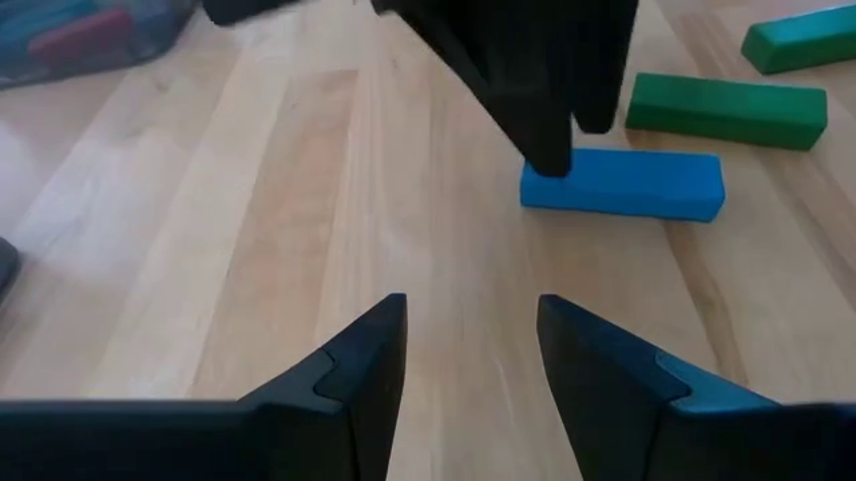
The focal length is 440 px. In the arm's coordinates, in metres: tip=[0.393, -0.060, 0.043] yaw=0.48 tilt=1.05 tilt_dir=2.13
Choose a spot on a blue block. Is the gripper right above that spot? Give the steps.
Blue block: pixel (629, 182)
Going straight down, the gripper lands at: (481, 392)
Error right in the image ≈ 0.065 m
Error up in the image ≈ 0.073 m
Image right, in the arm's axes = (cos(yaw), sin(yaw)) = (cos(0.48), sin(0.48)) = (0.887, 0.462)
Image up, in the arm's axes = (-sin(yaw), cos(yaw)) = (-0.462, 0.887)
Move = error right * image right + error up * image up = 0.065 * (0.887, 0.462) + 0.073 * (-0.462, 0.887) = (0.024, 0.095) m
Target = tip + move = (0.393, -0.060) + (0.024, 0.095) = (0.417, 0.035) m
Length of the move = sqrt(0.024^2 + 0.095^2) = 0.098 m
Lined up (within 0.02 m)? 0.098 >= 0.02, so no
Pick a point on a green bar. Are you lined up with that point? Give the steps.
Green bar: pixel (771, 115)
Going straight down, the gripper lands at: (481, 392)
Error right in the image ≈ 0.130 m
Error up in the image ≈ 0.102 m
Image right, in the arm's axes = (cos(yaw), sin(yaw)) = (cos(0.48), sin(0.48)) = (0.887, 0.462)
Image up, in the arm's axes = (-sin(yaw), cos(yaw)) = (-0.462, 0.887)
Move = error right * image right + error up * image up = 0.130 * (0.887, 0.462) + 0.102 * (-0.462, 0.887) = (0.068, 0.151) m
Target = tip + move = (0.393, -0.060) + (0.068, 0.151) = (0.461, 0.091) m
Length of the move = sqrt(0.068^2 + 0.151^2) = 0.166 m
Lined up (within 0.02 m)? 0.166 >= 0.02, so no
